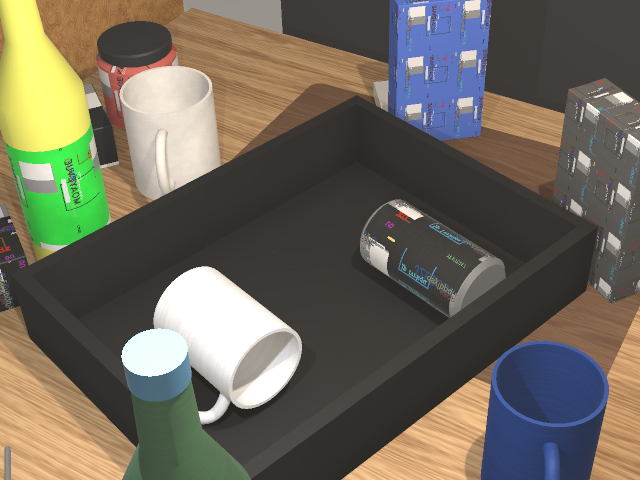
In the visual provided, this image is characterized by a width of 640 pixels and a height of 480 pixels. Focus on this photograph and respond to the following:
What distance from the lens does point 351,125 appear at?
1.05m

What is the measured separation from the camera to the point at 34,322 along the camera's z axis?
34.05 inches

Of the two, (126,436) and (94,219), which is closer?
(126,436)

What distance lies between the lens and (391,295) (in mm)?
926

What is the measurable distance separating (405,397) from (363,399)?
55 mm

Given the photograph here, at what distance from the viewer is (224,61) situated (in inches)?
49.77

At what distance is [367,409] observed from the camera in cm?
75.2

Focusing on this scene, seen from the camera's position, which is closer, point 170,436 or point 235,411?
point 170,436

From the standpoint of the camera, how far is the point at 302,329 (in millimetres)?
896

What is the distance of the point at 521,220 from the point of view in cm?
93.1

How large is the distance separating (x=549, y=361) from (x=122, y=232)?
1.274ft

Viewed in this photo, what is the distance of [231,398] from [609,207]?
35.9 centimetres

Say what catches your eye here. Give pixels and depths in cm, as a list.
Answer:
- can (428, 257): 87.5 cm

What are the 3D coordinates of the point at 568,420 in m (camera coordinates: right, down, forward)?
(0.186, 0.135, 0.766)

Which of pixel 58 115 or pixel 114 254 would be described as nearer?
pixel 58 115

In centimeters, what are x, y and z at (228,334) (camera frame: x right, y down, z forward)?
(-7.0, 7.2, 77.7)

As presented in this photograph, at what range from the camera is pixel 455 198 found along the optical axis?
0.99m

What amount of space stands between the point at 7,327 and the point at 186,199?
0.20 meters
